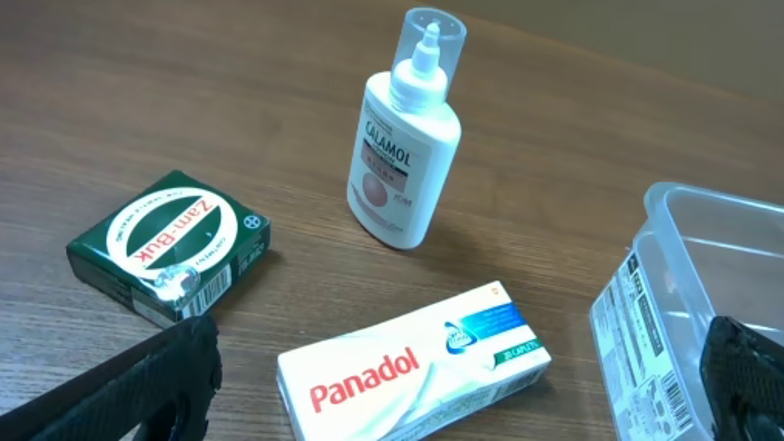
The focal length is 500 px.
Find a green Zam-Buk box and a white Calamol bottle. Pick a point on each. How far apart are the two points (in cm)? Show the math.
Green Zam-Buk box: at (165, 255), depth ≈ 23.0 cm
White Calamol bottle: at (409, 131), depth ≈ 24.9 cm
Offset across the image ≈ 12.5 cm
Depth offset = 24.9 - 23.0 = 1.9 cm
Distance = sqrt(offset across the image^2 + depth offset^2) = sqrt(12.5^2 + 1.9^2) = 12.6 cm
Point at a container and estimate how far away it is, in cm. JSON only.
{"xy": [760, 262], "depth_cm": 27.5}
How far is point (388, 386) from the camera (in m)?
0.211
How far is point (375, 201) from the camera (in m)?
0.289
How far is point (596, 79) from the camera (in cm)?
57.5
